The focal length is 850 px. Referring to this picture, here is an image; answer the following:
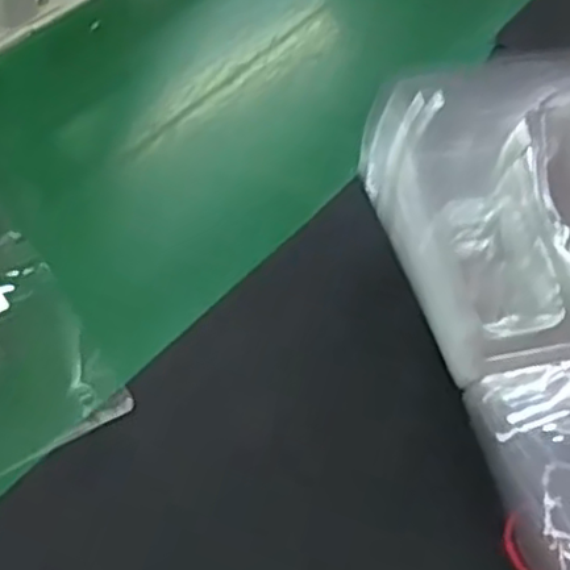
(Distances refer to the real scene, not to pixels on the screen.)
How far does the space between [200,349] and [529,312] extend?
18.2cm

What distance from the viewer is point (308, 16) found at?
2.746 feet

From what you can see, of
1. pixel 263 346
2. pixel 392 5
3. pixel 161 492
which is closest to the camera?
pixel 161 492

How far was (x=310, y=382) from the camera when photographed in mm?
492

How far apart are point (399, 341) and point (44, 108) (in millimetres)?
389

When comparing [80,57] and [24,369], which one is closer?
[24,369]

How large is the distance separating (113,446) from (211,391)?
6.3cm

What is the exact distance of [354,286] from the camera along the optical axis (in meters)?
0.528

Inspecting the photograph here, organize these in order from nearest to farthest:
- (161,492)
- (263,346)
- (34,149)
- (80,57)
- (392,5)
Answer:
(161,492) < (263,346) < (34,149) < (80,57) < (392,5)

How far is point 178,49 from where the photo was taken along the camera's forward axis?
78.7cm

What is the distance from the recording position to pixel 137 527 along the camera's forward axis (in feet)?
1.448

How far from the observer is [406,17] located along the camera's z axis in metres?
0.837

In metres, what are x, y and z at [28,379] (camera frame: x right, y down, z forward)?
(-0.154, 0.057, 0.505)

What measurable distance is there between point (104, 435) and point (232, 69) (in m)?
0.442

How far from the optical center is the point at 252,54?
2.615 ft

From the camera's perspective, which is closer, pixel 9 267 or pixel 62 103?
pixel 9 267

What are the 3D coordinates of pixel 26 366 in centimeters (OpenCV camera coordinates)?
(-15.5, 4.9, 50.6)

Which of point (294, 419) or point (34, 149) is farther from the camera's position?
point (34, 149)

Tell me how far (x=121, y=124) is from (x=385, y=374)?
354mm

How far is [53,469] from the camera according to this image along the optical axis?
0.434m

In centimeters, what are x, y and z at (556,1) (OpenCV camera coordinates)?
(24.9, -26.0, 77.7)

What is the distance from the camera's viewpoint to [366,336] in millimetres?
511

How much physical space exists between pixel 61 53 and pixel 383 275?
1.334ft
